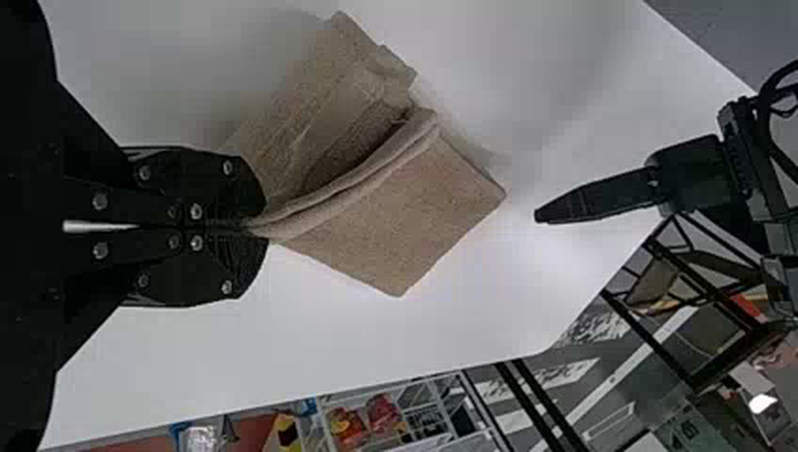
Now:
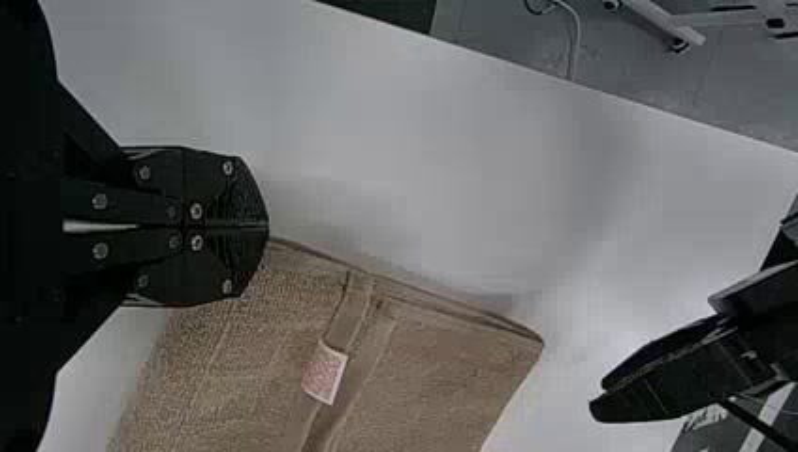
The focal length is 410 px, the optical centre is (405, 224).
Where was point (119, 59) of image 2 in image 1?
out of view
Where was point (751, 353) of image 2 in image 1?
[655, 182]
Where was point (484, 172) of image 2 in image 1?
[501, 25]
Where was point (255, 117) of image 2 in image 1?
out of view
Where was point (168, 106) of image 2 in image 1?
out of view
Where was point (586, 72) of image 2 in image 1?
out of view
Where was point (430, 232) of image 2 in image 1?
[445, 67]
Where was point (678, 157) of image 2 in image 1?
[659, 63]
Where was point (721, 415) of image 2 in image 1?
[619, 334]
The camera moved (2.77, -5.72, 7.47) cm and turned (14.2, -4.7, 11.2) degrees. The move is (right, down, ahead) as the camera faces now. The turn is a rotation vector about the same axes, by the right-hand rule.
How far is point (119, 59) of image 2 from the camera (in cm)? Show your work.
Same point in image 1: out of view, so can't triangulate
Depth ~ 17.7 cm
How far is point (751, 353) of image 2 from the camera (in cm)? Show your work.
Same point in image 1: (655, 182)
Lens distortion: small
Without the rotation = (655, 182) rotated by (-14.2, 4.7, -11.2) degrees = (697, 230)
Shift in y = 230 - 353 = -123 px
Pixels from centre = 230 - 224 = 6 px
Depth = (focal length * move down - pixels from centre * move ahead) / shift = (410 * (-5.72) - 6 * 7.47) / (-123) = (-2345.2 - 44.82) / (-123) = -2390.02 / (-123) = 19.4 cm
